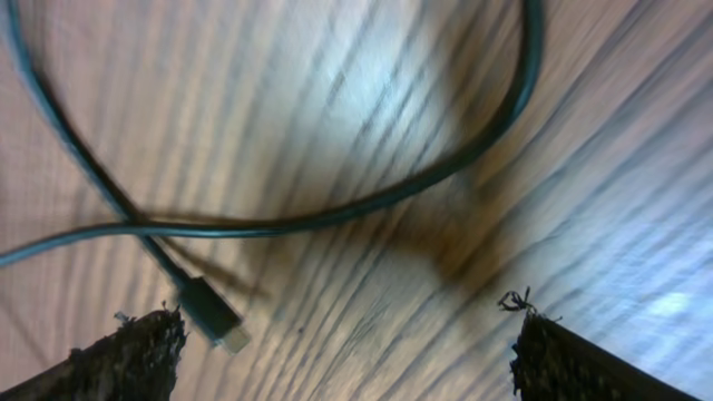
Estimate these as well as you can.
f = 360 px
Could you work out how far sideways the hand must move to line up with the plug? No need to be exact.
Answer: 5 cm to the left
